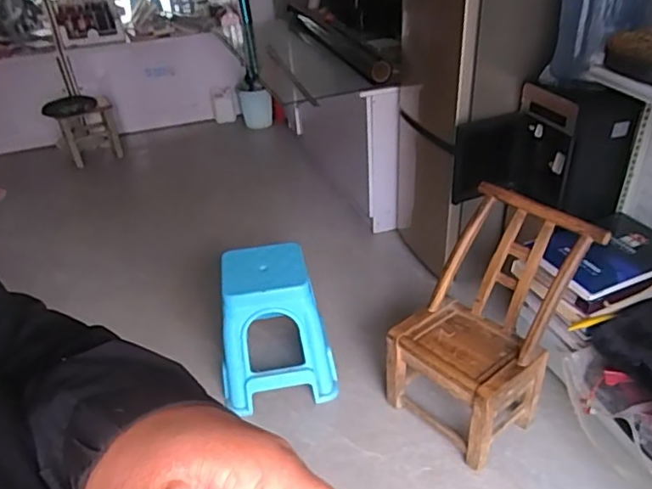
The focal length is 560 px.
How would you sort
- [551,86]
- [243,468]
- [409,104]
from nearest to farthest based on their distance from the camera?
[243,468]
[551,86]
[409,104]

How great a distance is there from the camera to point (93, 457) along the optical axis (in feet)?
0.696

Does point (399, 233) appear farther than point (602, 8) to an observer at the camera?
Yes

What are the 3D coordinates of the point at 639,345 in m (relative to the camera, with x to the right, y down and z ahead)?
(0.889, 0.286, 1.532)

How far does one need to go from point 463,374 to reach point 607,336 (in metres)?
0.449

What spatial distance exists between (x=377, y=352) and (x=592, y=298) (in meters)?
0.817

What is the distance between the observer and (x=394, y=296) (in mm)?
2476

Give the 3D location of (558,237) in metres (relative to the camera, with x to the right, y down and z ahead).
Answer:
(0.752, -0.020, 1.790)

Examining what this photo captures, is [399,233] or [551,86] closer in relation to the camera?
[551,86]

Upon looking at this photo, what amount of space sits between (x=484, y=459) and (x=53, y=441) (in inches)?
63.36

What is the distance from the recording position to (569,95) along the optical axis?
6.115 feet

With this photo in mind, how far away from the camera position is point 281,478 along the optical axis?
0.643 ft

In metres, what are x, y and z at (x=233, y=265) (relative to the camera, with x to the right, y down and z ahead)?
(-0.312, 0.075, 1.898)

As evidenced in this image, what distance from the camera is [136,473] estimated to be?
20.0 centimetres

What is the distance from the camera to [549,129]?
6.457 feet

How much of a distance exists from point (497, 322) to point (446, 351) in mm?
222

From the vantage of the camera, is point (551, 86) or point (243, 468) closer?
point (243, 468)

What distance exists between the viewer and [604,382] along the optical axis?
1638 millimetres

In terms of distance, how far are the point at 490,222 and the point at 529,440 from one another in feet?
2.734

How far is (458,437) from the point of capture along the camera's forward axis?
173.2 cm

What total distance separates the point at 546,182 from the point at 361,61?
3.853 feet

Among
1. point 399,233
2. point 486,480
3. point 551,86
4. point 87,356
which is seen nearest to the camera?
point 87,356

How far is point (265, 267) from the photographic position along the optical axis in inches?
73.52
